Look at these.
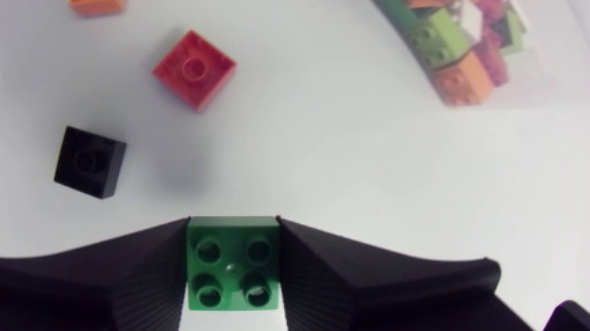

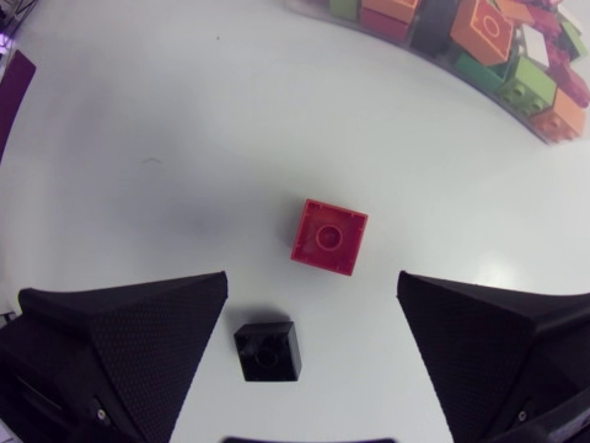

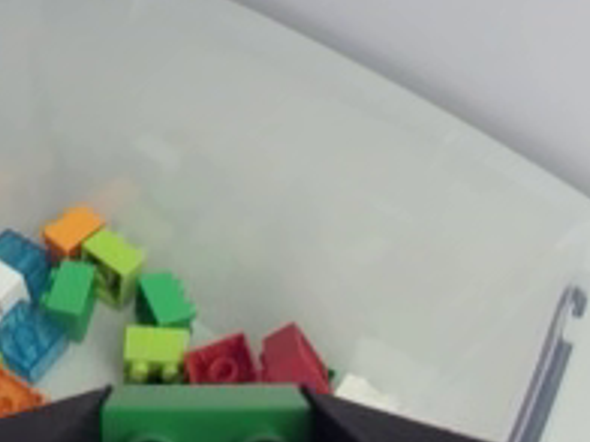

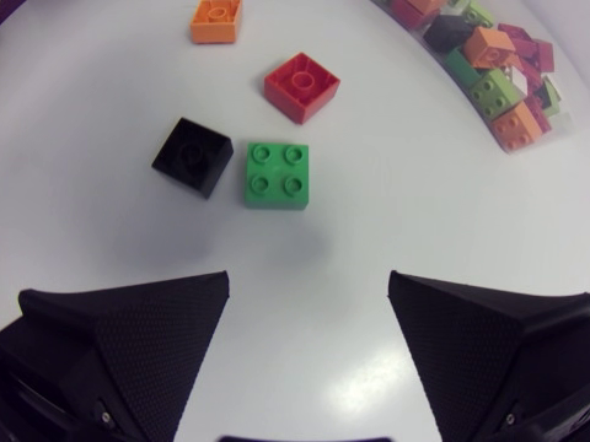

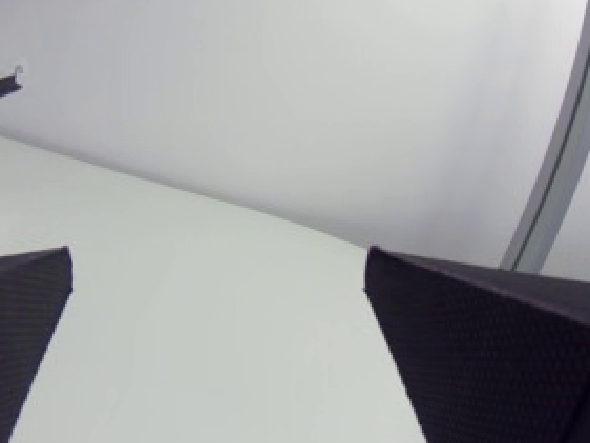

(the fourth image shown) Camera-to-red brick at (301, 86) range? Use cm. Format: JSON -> {"estimate_cm": 15.4}
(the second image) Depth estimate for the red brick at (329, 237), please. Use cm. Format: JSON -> {"estimate_cm": 14.1}
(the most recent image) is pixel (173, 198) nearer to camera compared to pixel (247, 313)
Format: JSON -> {"estimate": false}
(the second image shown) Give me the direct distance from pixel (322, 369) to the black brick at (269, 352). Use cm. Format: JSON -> {"estimate_cm": 4.0}
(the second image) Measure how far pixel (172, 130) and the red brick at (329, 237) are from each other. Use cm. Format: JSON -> {"estimate_cm": 13.1}
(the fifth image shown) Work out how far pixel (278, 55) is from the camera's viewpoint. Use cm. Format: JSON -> {"estimate_cm": 75.0}
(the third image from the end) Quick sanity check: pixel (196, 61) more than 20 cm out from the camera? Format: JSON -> {"estimate": true}
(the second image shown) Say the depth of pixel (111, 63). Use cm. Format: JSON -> {"estimate_cm": 19.2}
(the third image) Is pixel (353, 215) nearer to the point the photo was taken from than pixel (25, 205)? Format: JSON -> {"estimate": true}
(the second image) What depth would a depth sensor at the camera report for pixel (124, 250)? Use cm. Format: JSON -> {"estimate_cm": 18.3}
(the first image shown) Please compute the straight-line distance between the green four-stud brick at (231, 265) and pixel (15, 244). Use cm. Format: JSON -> {"estimate_cm": 16.3}
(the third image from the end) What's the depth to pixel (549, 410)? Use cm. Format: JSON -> {"estimate_cm": 20.0}
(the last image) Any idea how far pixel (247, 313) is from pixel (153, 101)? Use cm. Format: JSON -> {"estimate_cm": 42.3}
